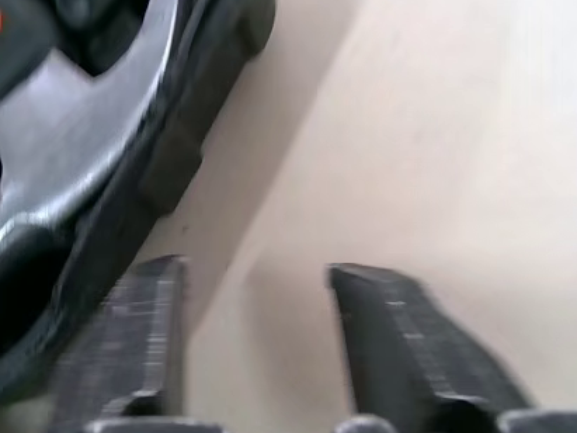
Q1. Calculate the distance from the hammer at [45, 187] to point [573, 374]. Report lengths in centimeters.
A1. Approximately 10.6 centimetres

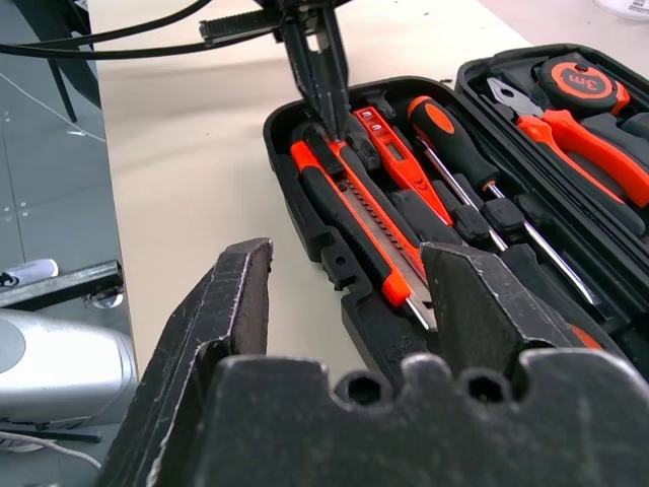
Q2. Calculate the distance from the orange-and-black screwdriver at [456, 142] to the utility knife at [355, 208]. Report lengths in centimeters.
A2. Approximately 8.7 centimetres

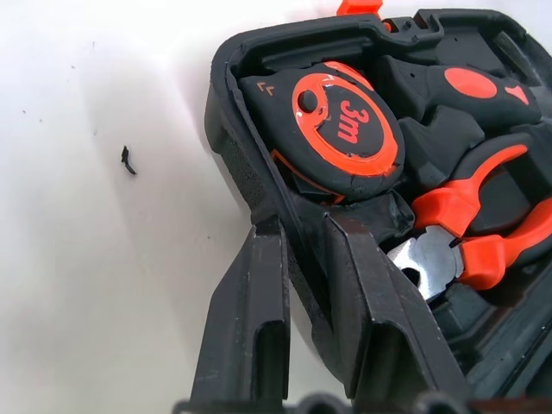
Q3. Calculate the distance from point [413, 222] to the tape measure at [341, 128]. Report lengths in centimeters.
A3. Approximately 4.2 centimetres

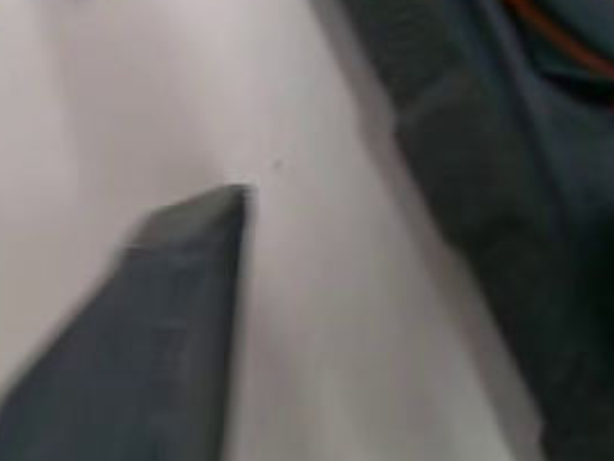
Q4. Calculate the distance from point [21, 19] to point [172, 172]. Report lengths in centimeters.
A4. Approximately 2.7 centimetres

